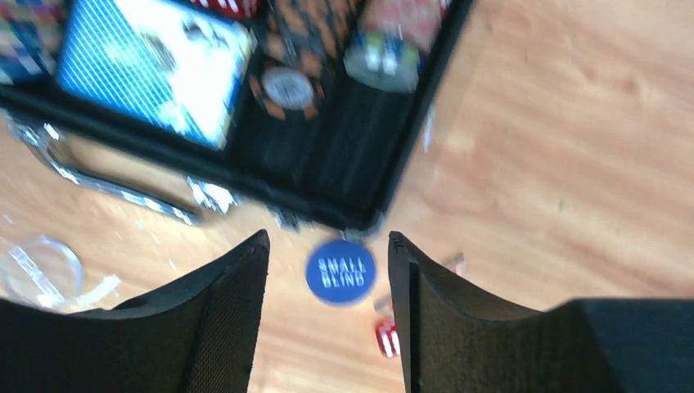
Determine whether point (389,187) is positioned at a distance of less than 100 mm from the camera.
Nope.
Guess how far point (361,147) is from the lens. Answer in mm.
221
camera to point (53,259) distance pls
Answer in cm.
23.6
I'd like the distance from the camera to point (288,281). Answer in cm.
24.4
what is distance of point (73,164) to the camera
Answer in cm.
22.4
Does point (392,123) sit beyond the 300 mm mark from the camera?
Nope.
